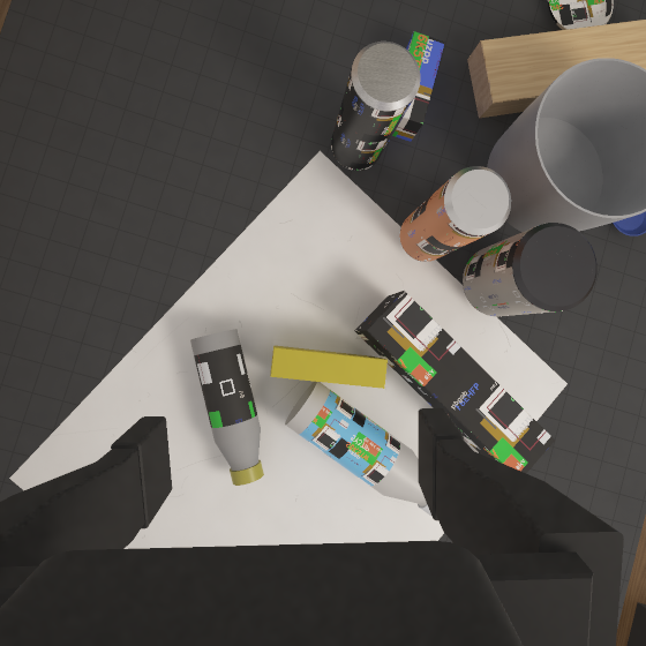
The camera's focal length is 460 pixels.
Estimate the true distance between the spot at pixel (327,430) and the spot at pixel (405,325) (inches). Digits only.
4.6
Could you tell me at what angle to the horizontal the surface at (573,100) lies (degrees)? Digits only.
86
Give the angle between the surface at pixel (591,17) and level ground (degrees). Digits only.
1
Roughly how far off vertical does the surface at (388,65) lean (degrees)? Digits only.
90
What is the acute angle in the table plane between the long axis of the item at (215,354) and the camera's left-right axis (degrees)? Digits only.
76
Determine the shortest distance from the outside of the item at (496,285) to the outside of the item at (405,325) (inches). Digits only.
2.2
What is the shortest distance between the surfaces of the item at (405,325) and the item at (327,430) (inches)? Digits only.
1.8
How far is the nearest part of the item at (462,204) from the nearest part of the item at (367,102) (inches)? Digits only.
2.5
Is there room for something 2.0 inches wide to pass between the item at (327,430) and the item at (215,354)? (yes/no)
no
